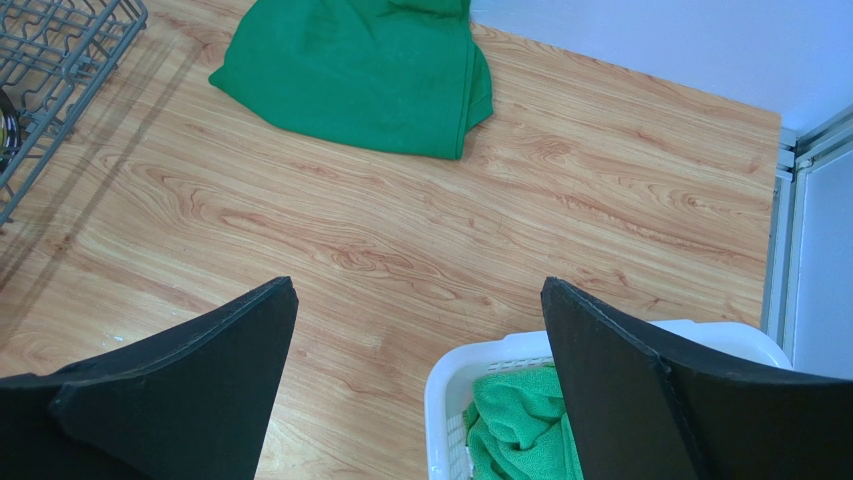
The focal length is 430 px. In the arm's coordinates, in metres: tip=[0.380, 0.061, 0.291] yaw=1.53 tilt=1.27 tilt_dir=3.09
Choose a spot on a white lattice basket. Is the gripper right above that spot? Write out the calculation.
White lattice basket: at (501, 350)
Where the gripper would land: (410, 366)
Gap right in the picture ≈ 0.064 m
Gap up in the picture ≈ 0.002 m
Picture right, in the arm's axes = (cos(yaw), sin(yaw)) = (cos(1.53), sin(1.53)) = (0.041, 0.999)
Picture up, in the arm's axes = (-sin(yaw), cos(yaw)) = (-0.999, 0.041)
Move = gap right * picture right + gap up * picture up = 0.064 * (0.041, 0.999) + 0.002 * (-0.999, 0.041) = (0.001, 0.064) m
New position = tip + move = (0.380, 0.061) + (0.001, 0.064) = (0.381, 0.125) m
Distance to move = sqrt(0.001^2 + 0.064^2) = 0.064 m
Lined up (within 0.02 m)? 0.064 >= 0.02, so no
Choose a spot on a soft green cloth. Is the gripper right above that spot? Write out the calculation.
Soft green cloth: at (361, 71)
Where the gripper would land: (410, 366)
Gap right in the picture ≈ -0.059 m
Gap up in the picture ≈ 0.314 m
Picture right, in the arm's axes = (cos(yaw), sin(yaw)) = (cos(1.53), sin(1.53)) = (0.041, 0.999)
Picture up, in the arm's axes = (-sin(yaw), cos(yaw)) = (-0.999, 0.041)
Move = gap right * picture right + gap up * picture up = -0.059 * (0.041, 0.999) + 0.314 * (-0.999, 0.041) = (-0.316, -0.046) m
New position = tip + move = (0.380, 0.061) + (-0.316, -0.046) = (0.064, 0.015) m
Distance to move = sqrt((-0.316)^2 + (-0.046)^2) = 0.319 m
Lined up (within 0.02 m)? 0.319 >= 0.02, so no
